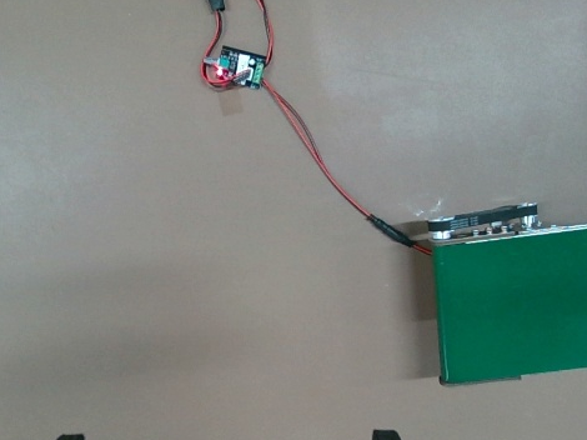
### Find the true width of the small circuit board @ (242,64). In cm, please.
~3.4 cm.

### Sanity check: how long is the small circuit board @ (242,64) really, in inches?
~1.9 in.

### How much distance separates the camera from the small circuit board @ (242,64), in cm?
~51.7 cm.

